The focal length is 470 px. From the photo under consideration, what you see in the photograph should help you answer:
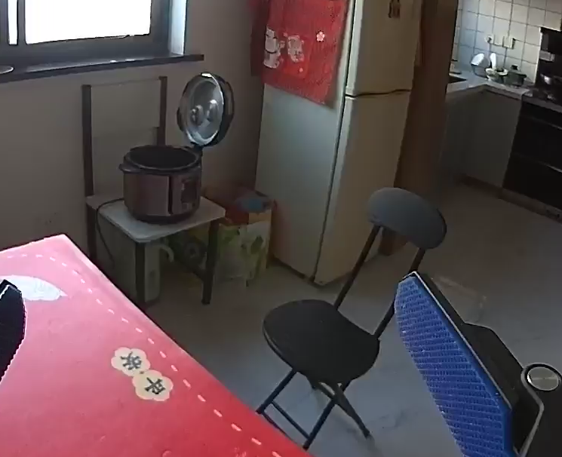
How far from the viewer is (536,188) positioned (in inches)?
121.42

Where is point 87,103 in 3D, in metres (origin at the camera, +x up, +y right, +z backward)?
(0.436, -0.685, -1.510)

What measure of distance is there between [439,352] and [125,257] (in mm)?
1675

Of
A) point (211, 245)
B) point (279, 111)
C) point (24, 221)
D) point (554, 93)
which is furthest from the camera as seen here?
point (554, 93)

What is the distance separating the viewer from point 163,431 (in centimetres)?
51.9

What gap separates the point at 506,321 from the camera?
1999 millimetres

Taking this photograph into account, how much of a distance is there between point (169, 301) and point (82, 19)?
1169mm

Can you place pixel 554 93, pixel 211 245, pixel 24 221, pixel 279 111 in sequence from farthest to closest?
pixel 554 93
pixel 279 111
pixel 211 245
pixel 24 221

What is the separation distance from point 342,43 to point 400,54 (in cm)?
32.2

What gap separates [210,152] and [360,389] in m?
1.216

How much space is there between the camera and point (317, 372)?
1.066m

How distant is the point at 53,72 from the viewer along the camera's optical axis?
1.350m

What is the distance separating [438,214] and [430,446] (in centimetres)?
78.1

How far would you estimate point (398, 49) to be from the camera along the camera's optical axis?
1772 millimetres

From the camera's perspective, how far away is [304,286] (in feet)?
6.810

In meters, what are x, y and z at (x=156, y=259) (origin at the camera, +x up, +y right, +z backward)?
(-0.122, -0.458, -1.692)

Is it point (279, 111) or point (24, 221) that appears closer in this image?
point (24, 221)

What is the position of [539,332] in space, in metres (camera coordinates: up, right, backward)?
(-0.523, 1.233, -1.929)

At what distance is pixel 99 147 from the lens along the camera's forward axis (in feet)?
5.349

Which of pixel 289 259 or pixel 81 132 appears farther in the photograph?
pixel 289 259

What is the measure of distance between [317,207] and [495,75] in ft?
7.513

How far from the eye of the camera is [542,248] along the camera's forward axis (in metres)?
2.644

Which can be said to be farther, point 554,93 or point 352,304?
point 554,93
